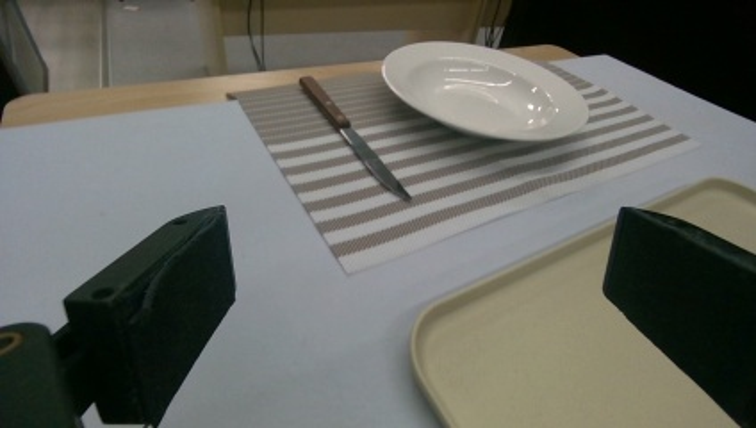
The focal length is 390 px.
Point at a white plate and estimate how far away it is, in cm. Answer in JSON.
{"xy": [478, 88], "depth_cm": 45.1}
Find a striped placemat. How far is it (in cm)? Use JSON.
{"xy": [473, 179], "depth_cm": 33.2}
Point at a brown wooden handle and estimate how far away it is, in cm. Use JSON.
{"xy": [337, 118], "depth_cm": 36.0}
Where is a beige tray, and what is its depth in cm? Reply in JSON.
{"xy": [534, 359], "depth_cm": 21.1}
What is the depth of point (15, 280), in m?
0.212
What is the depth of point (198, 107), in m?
0.362
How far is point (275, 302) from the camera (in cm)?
22.1
